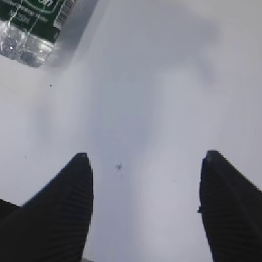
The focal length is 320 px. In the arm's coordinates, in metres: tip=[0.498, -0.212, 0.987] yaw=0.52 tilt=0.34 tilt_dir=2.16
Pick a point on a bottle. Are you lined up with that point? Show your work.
Bottle: pixel (32, 4)
Going straight down, the gripper lands at: (144, 102)
Error right in the picture ≈ -0.093 m
Error up in the picture ≈ 0.088 m
Picture right, in the arm's axes = (cos(yaw), sin(yaw)) = (cos(0.52), sin(0.52)) = (0.868, 0.497)
Picture up, in the arm's axes = (-sin(yaw), cos(yaw)) = (-0.497, 0.868)
Move = error right · picture right + error up · picture up = -0.093 · (0.868, 0.497) + 0.088 · (-0.497, 0.868) = (-0.124, 0.030) m
Target = tip + move = (0.498, -0.212) + (-0.124, 0.030) = (0.374, -0.182) m
Length of the move = √((-0.124)² + 0.030²) = 0.128 m
Lined up (within 0.02 m)? 0.128 ≥ 0.02, so no
